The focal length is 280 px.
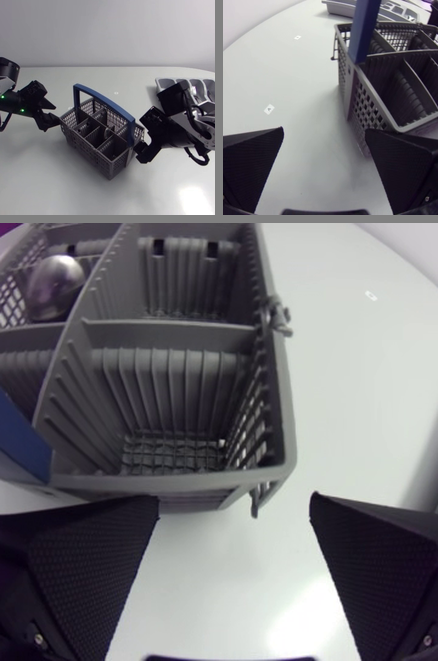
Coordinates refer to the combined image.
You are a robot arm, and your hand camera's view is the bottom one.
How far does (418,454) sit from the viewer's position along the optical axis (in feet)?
0.704

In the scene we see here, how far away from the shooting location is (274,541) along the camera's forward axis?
0.582 feet

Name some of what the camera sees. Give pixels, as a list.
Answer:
- spoon bowl [60,278]

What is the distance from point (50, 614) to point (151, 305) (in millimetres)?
242

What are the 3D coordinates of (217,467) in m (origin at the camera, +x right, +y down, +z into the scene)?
(-0.001, 0.017, 0.189)

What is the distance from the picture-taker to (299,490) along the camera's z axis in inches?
7.56

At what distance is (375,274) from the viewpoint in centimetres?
32.6

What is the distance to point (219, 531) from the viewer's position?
0.176m

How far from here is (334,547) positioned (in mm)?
84

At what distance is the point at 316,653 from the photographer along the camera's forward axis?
0.484 feet

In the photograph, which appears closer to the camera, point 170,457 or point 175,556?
point 175,556

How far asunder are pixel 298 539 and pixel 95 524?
150 millimetres

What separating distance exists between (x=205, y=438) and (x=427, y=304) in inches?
17.63

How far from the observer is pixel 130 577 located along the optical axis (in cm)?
8.7

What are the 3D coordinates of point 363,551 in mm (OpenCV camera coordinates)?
(39, 31, 65)

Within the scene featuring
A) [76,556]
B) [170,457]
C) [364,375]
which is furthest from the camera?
[364,375]

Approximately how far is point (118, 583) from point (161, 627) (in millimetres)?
105

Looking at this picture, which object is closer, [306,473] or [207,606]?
[207,606]
